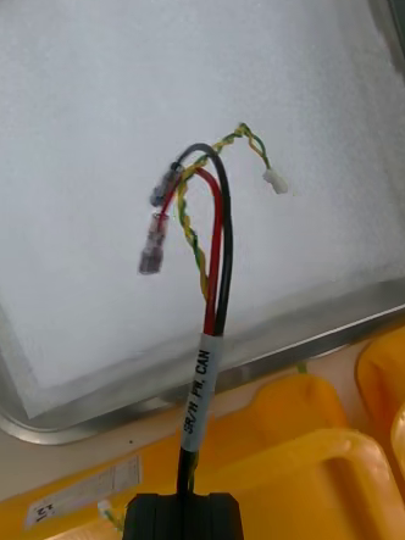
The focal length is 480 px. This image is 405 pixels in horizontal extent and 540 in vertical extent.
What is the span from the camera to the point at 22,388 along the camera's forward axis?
0.850 ft

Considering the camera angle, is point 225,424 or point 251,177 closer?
point 251,177

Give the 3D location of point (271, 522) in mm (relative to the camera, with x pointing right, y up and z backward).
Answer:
(44, -161, -304)

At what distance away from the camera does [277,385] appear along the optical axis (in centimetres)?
27.4

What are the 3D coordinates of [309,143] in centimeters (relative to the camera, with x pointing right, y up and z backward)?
(5.2, 6.2, -23.6)

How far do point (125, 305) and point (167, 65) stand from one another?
121mm

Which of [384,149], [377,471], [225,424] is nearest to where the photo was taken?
[377,471]

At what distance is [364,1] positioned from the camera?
0.218 meters

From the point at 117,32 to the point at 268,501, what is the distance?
0.914 feet

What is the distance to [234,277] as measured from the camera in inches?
9.95

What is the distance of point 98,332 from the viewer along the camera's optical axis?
25.9 centimetres

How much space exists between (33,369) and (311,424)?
0.495 ft

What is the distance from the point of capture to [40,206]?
24.1cm

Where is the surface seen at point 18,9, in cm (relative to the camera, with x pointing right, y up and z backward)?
(-8.4, 11.9, -21.6)

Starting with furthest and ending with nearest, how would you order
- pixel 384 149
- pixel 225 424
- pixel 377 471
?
pixel 225 424 → pixel 384 149 → pixel 377 471

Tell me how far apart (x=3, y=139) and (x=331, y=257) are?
0.175m

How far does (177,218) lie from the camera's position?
0.799 feet

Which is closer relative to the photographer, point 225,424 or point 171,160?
point 171,160

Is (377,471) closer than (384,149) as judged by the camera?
Yes

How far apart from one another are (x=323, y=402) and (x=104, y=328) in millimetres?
124

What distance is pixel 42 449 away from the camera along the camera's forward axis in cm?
28.8

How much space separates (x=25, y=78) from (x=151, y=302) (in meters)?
0.126

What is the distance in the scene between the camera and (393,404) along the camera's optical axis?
0.227 metres
